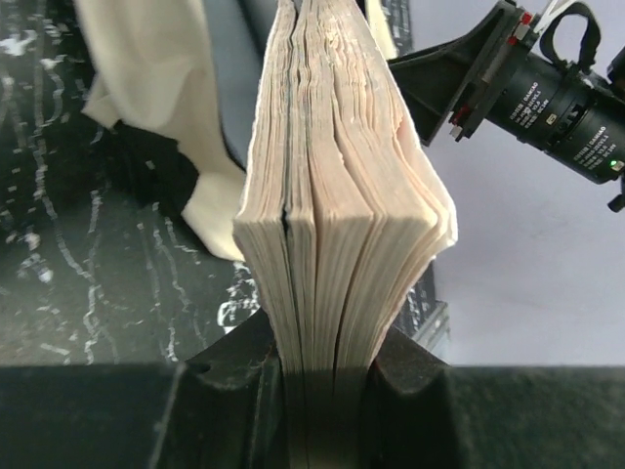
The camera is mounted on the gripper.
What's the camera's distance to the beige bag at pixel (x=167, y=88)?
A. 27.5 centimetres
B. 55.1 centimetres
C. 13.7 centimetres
A. 27.5 centimetres
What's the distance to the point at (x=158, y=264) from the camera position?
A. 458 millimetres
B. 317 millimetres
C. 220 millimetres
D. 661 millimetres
B. 317 millimetres
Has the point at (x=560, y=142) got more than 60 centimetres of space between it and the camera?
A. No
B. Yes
A. No
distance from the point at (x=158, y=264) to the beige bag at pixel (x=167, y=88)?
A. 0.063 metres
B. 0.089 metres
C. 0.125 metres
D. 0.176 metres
C. 0.125 metres
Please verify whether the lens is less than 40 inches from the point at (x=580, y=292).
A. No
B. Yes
B. Yes
